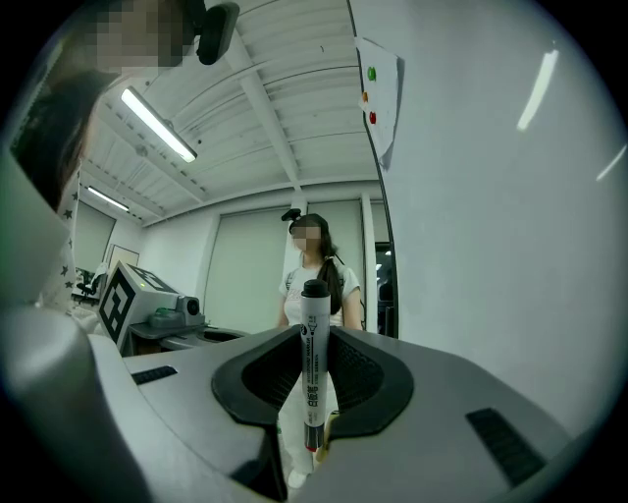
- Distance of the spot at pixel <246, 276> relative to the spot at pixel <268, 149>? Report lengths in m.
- 2.05 m
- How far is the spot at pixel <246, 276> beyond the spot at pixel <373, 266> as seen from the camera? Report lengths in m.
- 0.53 m
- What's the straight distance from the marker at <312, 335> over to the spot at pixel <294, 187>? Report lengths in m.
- 2.54 m
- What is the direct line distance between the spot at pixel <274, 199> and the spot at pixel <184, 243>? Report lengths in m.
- 2.36 m
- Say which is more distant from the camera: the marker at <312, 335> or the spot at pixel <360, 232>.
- the spot at pixel <360, 232>
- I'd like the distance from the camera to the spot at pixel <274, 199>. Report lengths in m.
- 2.48 m
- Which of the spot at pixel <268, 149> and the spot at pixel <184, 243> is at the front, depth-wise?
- the spot at pixel <268, 149>
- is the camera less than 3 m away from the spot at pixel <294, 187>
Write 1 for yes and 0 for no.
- 1
